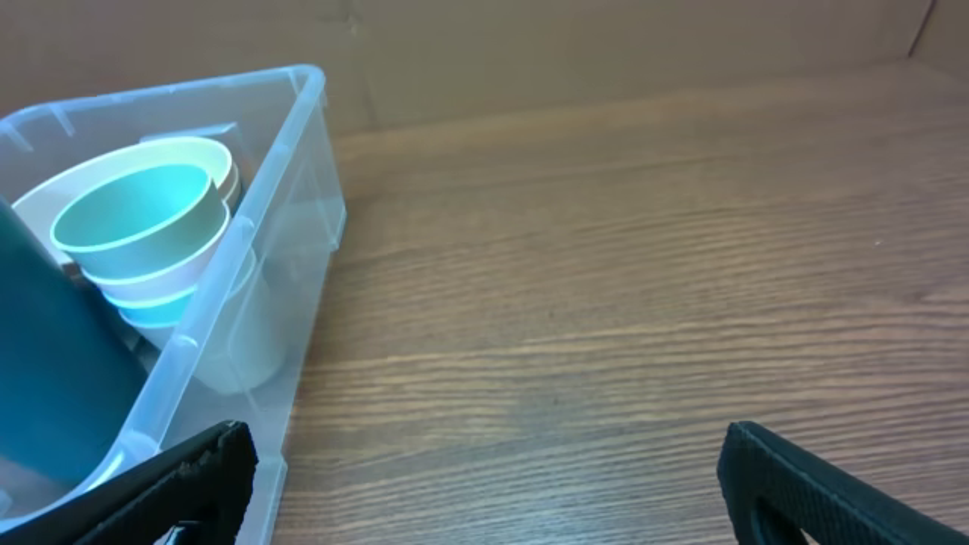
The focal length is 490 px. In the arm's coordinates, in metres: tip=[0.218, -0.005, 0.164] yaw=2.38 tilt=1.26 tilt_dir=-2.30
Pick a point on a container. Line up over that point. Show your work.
Container: at (253, 111)
Where the gripper would land: below the image
Offset right in the image ≈ -0.214 m
Offset up in the image ≈ 0.369 m
Image right, in the arm's axes = (cos(yaw), sin(yaw)) = (cos(2.38), sin(2.38)) = (-0.724, 0.690)
Image up, in the arm's axes = (-sin(yaw), cos(yaw)) = (-0.690, -0.724)
Move = offset right × image right + offset up × image up = -0.214 × (-0.724, 0.690) + 0.369 × (-0.690, -0.724) = (-0.100, -0.415) m
New position = tip + move = (0.218, -0.005) + (-0.100, -0.415) = (0.118, -0.420) m
Distance to move = √((-0.100)² + (-0.415)²) = 0.427 m
Lined up before the move (within 0.02 m)? 0.427 ≥ 0.02, so no
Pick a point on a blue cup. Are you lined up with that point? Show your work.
Blue cup: at (167, 199)
Where the gripper would land: below the image
Offset right in the image ≈ -0.209 m
Offset up in the image ≈ 0.214 m
Image right, in the arm's axes = (cos(yaw), sin(yaw)) = (cos(2.38), sin(2.38)) = (-0.724, 0.690)
Image up, in the arm's axes = (-sin(yaw), cos(yaw)) = (-0.690, -0.724)
Move = offset right × image right + offset up × image up = -0.209 × (-0.724, 0.690) + 0.214 × (-0.690, -0.724) = (0.004, -0.299) m
New position = tip + move = (0.218, -0.005) + (0.004, -0.299) = (0.222, -0.304) m
Distance to move = √(0.004² + (-0.299)²) = 0.299 m
Lined up (within 0.02 m)? 0.299 ≥ 0.02, so no
